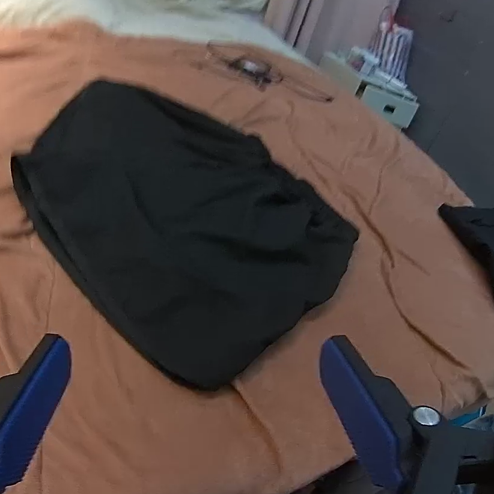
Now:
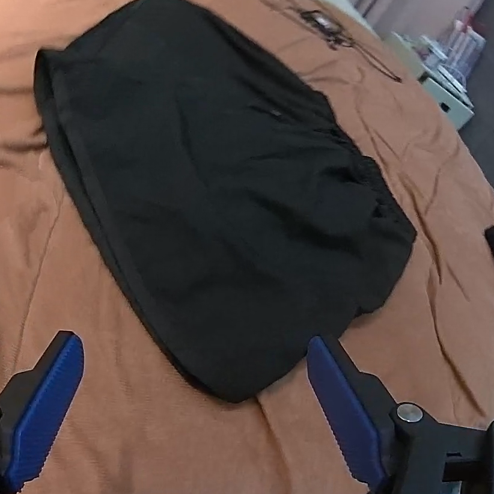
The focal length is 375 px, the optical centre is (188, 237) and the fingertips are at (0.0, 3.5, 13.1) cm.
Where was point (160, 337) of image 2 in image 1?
[146, 351]
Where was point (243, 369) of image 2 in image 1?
[215, 364]
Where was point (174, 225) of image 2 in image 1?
[141, 269]
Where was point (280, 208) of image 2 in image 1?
[225, 239]
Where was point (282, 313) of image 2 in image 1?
[238, 317]
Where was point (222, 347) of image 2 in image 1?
[193, 350]
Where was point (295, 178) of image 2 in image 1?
[234, 213]
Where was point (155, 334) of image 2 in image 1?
[142, 350]
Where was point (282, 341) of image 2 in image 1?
[244, 337]
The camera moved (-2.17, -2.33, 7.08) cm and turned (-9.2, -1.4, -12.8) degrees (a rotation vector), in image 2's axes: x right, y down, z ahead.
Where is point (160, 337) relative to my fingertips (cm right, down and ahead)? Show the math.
Same point in image 1: (146, 351)
Lens distortion: small
Without the rotation = (146, 351) rotated by (9.2, 1.4, 12.8) degrees = (140, 277)
Disparity in y = 277 − 337 = -60 px
Pixels from centre = 277 − 237 = 40 px
Depth = (focal length × move down − pixels from centre × move ahead) ÷ disparity = (375 × (-2.33) − 40 × 7.08) ÷ (-60) = (-873.75 − 283.2) ÷ (-60) = -1156.95 ÷ (-60) = 19.3 cm
Right of the camera ≈ -1.5 cm
Down from the camera ≈ 5.3 cm
Offset = (right, down, depth) − fingertips = (-1.5, 5.3, 19.3) − (0.0, 3.5, 13.1) = (-1.5, 1.8, 6.2) cm
Between the fingers? no
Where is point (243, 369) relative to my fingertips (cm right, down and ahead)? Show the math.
Same point in image 1: (215, 364)
Lens distortion: small
Without the rotation = (215, 364) rotated by (9.2, 1.4, 12.8) degrees = (202, 304)
Disparity in y = 304 − 369 = -65 px
Pixels from centre = 304 − 237 = 67 px
Depth = (focal length × move down − pixels from centre × move ahead) ÷ disparity = (375 × (-2.33) − 67 × 7.08) ÷ (-65) = (-873.75 − 474.36) ÷ (-65) = -1348.11 ÷ (-65) = 20.7 cm
Right of the camera ≈ 3.2 cm
Down from the camera ≈ 7.7 cm
Offset = (right, down, depth) − fingertips = (3.2, 7.7, 20.7) − (0.0, 3.5, 13.1) = (3.2, 4.2, 7.6) cm
Between the fingers? no
